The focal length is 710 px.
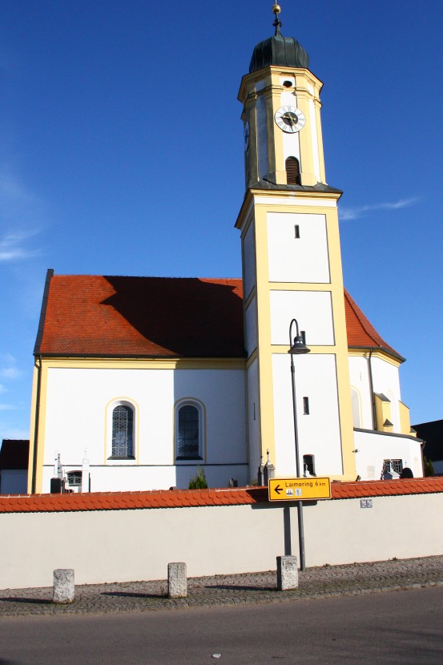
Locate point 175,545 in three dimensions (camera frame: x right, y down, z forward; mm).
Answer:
(-943, 4316, 14549)

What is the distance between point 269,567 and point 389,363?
55.4ft

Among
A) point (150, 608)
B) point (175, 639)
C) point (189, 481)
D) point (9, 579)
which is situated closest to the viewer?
point (175, 639)

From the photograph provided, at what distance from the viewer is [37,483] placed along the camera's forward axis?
24.5 meters

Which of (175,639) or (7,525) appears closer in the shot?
(175,639)

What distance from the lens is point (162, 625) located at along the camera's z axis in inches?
398

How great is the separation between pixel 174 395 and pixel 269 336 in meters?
4.92

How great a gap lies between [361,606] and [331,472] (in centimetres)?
1201

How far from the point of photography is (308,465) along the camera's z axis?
22.9 m

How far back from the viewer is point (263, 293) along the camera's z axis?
24.1m

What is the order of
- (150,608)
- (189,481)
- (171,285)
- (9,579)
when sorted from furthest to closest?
(171,285) > (189,481) > (9,579) > (150,608)

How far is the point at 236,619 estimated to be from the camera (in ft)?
33.8

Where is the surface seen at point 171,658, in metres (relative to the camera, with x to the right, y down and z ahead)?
(-0.55, 3.57, 7.89)

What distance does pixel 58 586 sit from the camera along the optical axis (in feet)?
39.7

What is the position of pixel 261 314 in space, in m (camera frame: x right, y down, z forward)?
(1.35, -0.61, 23.89)

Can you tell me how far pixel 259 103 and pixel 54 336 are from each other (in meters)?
11.7

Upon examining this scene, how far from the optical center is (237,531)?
48.8 ft

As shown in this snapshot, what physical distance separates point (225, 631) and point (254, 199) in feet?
58.3

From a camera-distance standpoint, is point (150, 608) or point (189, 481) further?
point (189, 481)

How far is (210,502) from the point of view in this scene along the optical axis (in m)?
14.8

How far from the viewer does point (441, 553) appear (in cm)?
1590

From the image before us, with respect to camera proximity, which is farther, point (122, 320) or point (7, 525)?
point (122, 320)

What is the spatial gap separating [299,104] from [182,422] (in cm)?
1261
